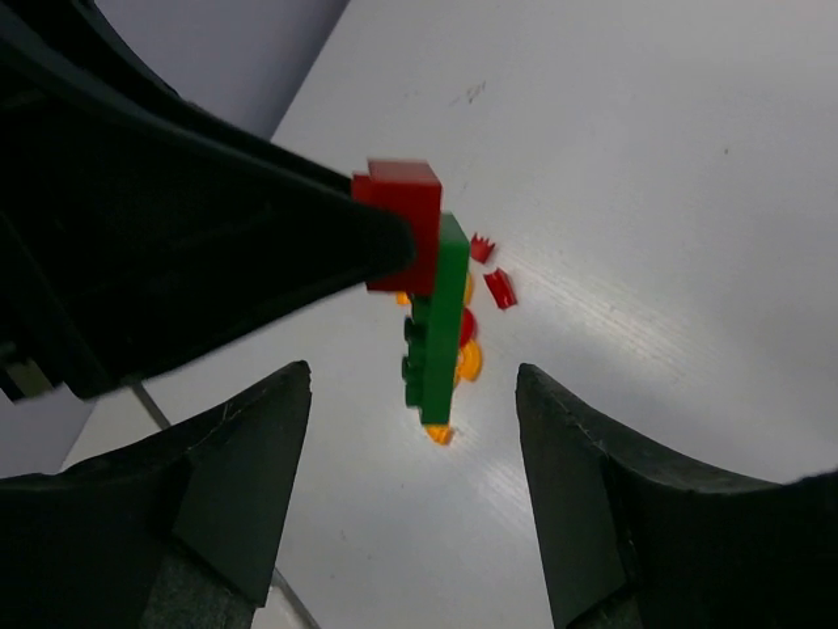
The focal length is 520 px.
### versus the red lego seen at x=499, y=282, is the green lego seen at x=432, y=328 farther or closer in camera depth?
closer

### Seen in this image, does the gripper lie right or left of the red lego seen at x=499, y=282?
left

